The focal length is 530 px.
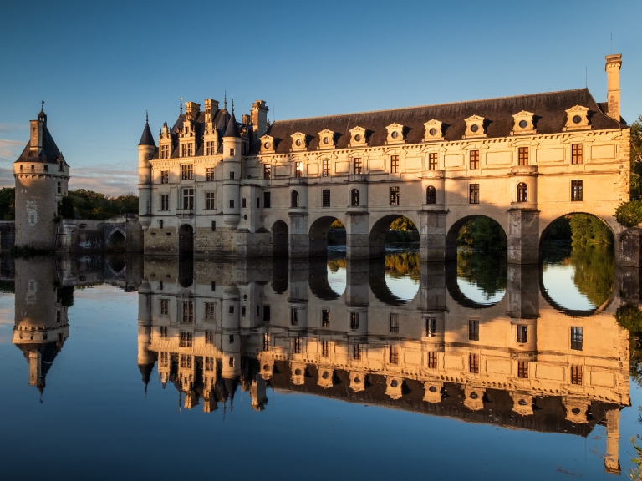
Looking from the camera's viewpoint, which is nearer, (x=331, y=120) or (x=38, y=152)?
(x=331, y=120)

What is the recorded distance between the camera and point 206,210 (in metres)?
46.8

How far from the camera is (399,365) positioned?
11.5m

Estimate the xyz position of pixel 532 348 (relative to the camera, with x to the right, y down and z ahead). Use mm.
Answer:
(5103, 2616, 12672)

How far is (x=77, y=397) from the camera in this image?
31.8 ft

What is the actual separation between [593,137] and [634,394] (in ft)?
90.1

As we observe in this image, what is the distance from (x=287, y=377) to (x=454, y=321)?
7162 millimetres

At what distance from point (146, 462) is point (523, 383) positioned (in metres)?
6.85

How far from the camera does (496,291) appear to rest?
75.8 ft

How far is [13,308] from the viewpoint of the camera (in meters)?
19.7

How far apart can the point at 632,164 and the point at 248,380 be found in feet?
171

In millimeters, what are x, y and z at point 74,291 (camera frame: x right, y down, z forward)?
(-11290, 2359, 24930)

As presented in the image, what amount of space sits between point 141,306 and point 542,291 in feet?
54.2

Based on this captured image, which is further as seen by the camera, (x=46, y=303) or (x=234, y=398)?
(x=46, y=303)

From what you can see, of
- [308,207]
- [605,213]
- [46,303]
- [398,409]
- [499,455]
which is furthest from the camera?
[308,207]

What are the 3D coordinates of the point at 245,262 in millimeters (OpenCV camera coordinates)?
(-5749, 1686, 40859)

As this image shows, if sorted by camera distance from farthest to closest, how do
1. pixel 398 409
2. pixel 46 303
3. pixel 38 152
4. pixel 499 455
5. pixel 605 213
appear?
pixel 38 152 > pixel 605 213 > pixel 46 303 > pixel 398 409 > pixel 499 455

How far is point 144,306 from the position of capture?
20633mm

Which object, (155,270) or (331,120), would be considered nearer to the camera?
(155,270)

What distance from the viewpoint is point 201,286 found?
26367 mm

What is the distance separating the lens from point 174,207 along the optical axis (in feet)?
160

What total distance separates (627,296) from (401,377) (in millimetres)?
13681

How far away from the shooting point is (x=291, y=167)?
44.0 meters
